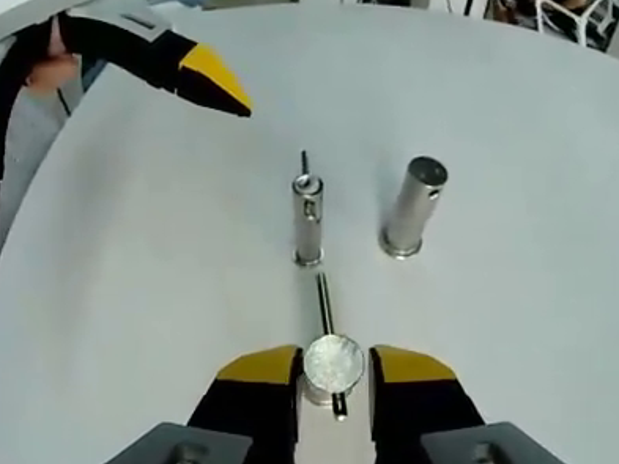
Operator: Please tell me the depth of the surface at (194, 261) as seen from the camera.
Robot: 194 millimetres
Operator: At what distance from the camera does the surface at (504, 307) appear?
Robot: 175 millimetres
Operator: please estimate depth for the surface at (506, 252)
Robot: 195 millimetres
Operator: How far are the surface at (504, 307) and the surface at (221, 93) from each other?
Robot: 204 millimetres
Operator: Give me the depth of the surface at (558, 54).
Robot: 388 millimetres
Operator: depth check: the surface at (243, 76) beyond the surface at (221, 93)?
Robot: yep
